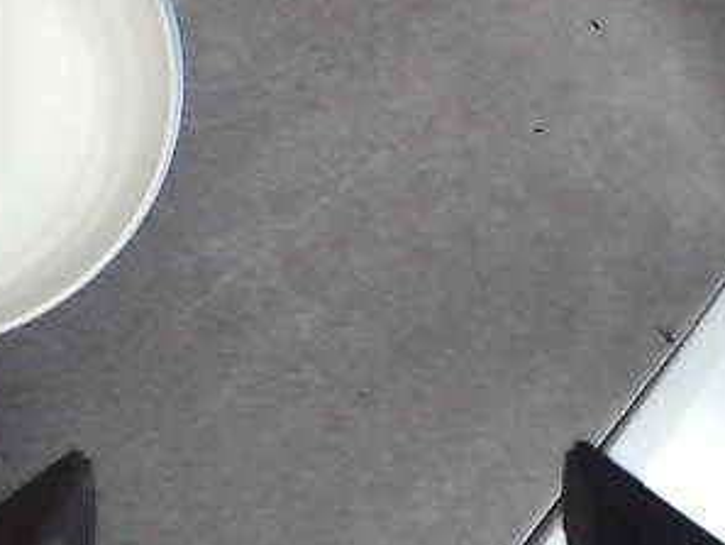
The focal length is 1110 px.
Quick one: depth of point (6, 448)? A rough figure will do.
14 in.
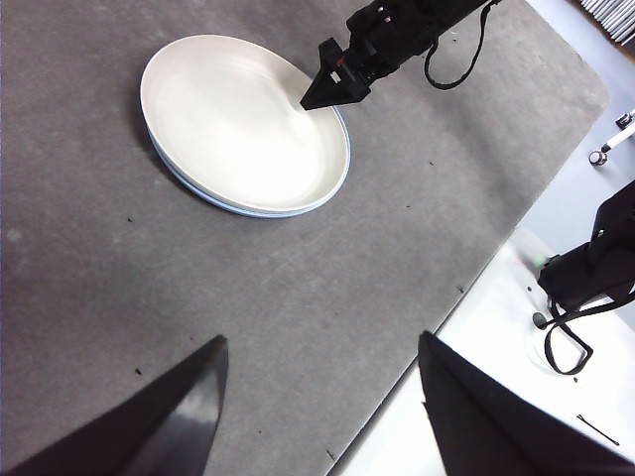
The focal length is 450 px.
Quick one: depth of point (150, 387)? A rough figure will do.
4 in.
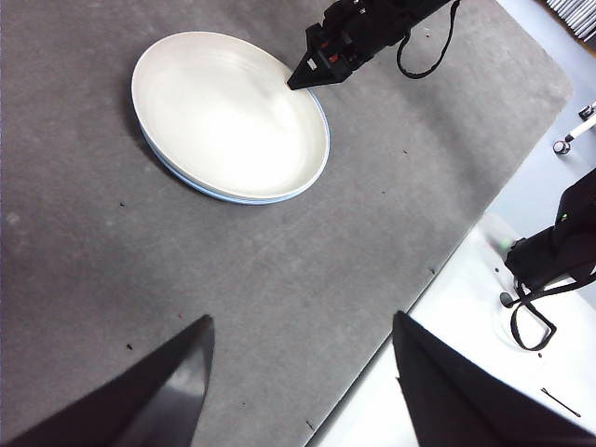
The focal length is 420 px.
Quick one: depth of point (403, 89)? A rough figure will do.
24 in.
